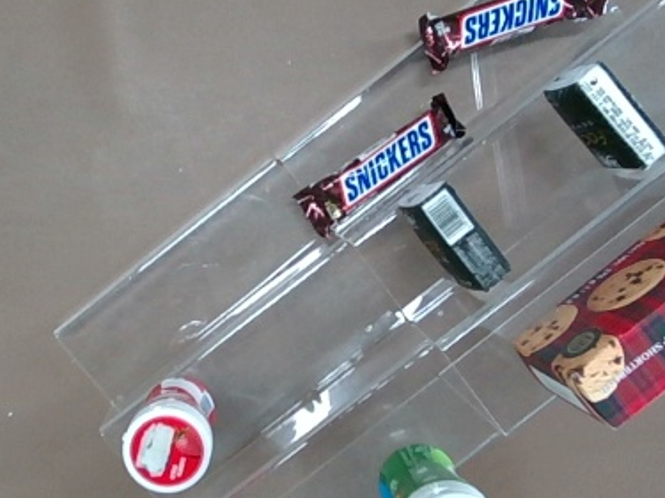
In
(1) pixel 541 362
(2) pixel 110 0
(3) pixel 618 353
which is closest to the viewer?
(3) pixel 618 353

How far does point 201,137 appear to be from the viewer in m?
0.573

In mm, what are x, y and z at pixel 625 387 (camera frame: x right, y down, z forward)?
(140, 67, 354)

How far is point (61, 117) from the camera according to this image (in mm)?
557

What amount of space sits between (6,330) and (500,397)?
0.392 meters

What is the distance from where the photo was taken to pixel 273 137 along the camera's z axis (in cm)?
57.8

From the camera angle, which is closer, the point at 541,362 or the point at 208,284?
the point at 541,362

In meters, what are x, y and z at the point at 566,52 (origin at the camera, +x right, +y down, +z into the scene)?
(0.185, -0.157, 0.590)

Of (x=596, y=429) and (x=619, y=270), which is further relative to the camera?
(x=596, y=429)

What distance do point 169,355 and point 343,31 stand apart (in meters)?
0.302

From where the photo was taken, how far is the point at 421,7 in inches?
23.08

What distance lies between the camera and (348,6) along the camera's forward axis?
58.0 cm

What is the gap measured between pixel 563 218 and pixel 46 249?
425 millimetres

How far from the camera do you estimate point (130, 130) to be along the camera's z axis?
0.565m

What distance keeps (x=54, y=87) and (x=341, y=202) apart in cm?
25.4

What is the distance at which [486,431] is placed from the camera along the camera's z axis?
18.73 inches

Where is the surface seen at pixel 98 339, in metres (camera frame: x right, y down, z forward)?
(-0.194, 0.075, 0.567)

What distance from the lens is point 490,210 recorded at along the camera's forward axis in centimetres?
59.9

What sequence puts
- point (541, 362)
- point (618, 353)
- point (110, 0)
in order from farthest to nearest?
point (110, 0), point (541, 362), point (618, 353)

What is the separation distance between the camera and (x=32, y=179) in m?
0.556

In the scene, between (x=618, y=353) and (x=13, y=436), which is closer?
(x=618, y=353)

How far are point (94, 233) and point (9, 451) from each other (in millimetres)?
198

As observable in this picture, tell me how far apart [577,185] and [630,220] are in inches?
2.08
